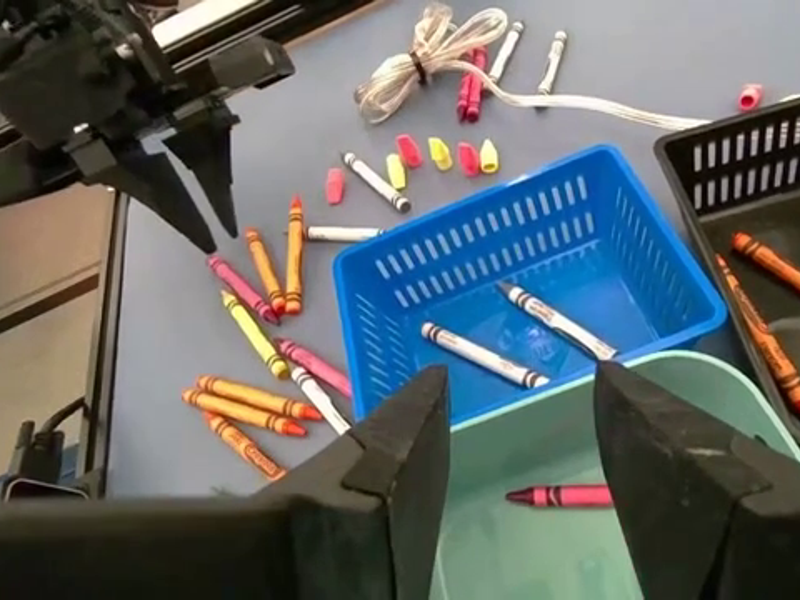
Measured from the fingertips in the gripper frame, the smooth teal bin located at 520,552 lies 0.4 in to the right, 4.9 in down and 3.2 in forward.
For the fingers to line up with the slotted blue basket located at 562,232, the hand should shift 1.5 in to the right.
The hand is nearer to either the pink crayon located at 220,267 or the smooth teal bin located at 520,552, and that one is the smooth teal bin.
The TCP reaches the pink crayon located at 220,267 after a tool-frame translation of 7.2 in to the left, 2.2 in down and 10.2 in forward.
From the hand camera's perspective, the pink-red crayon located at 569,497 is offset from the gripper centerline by 4.1 in down.
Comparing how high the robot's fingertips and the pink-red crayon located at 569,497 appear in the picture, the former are higher.
